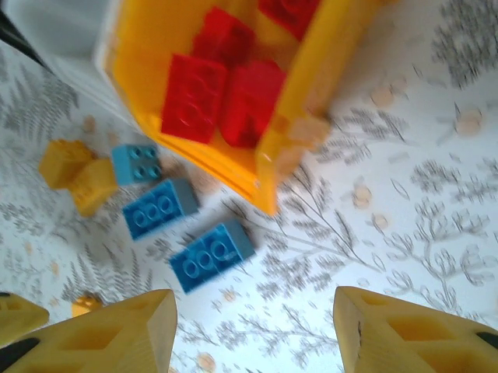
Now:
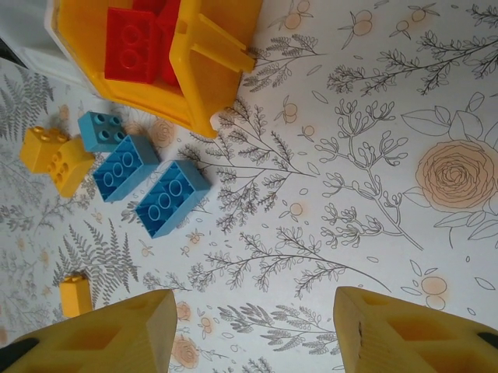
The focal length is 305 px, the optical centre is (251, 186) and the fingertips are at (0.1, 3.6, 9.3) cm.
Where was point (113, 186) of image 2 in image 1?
[144, 227]
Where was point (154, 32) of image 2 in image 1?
[223, 88]
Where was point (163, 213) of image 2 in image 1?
[201, 270]
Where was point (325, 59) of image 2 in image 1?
[414, 150]
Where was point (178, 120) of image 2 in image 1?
[238, 188]
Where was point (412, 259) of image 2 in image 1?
out of view
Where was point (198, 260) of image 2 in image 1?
[229, 318]
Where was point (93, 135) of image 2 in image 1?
[128, 171]
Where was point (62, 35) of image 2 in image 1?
[116, 78]
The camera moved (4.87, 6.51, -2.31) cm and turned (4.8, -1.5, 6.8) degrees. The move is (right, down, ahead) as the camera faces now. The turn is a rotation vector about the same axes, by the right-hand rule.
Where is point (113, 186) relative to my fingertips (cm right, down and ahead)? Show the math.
Same point in image 1: (144, 227)
Lens distortion: small
Corrected for the turn = (144, 227) rotated by (-4.8, 1.5, -6.8) degrees = (158, 265)
Shift in y = 265 - 186 = 79 px
Pixels from centre = 265 - 186 = 79 px
Depth = (focal length · move down - pixels from centre · move ahead) / shift = (305 · 6.51 - 79 · (-2.31)) / 79 = (1985.55 - (-182.49)) / 79 = 2168.04 / 79 = 27.4 cm
Right of the camera ≈ -12.6 cm
Down from the camera ≈ 0.0 cm
Offset = (right, down, depth) - fingertips = (-12.6, 0.0, 27.4) - (0.1, 3.6, 9.3) = (-12.7, -3.6, 18.1) cm
Is that point where the fingertips would close? no
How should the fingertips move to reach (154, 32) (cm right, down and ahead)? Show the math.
Same point in image 1: (223, 88)
Lens distortion: small
Corrected for the turn = (223, 88) rotated by (-4.8, 1.5, -6.8) degrees = (222, 119)
Shift in y = 119 - 32 = 87 px
Pixels from centre = 119 - 186 = -67 px
Depth = (focal length · move down - pixels from centre · move ahead) / shift = (305 · 6.51 - (-67) · (-2.31)) / 87 = (1985.55 - 154.77) / 87 = 1830.78 / 87 = 21.0 cm
Right of the camera ≈ -6.8 cm
Down from the camera ≈ -10.7 cm
Offset = (right, down, depth) - fingertips = (-6.8, -10.7, 21.0) - (0.1, 3.6, 9.3) = (-6.9, -14.3, 11.7) cm
Is that point where the fingertips would close? no
